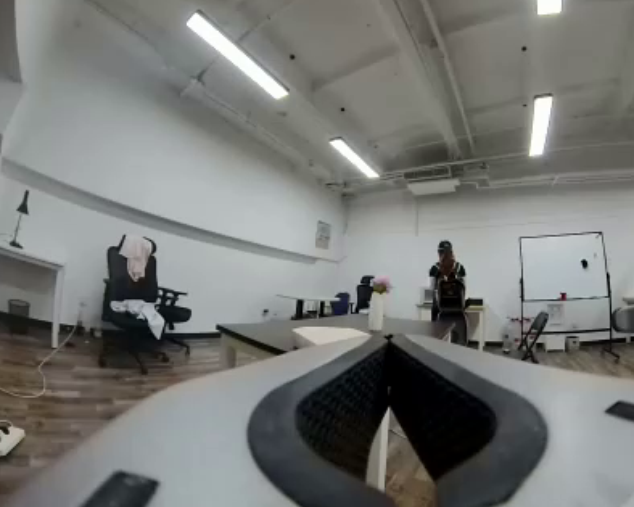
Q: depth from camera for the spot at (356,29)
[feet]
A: 6.3 feet
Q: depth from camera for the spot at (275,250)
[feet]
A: 14.4 feet
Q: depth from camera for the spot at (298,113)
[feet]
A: 11.0 feet
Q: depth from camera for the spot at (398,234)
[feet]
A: 15.5 feet
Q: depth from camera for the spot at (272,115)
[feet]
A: 11.4 feet
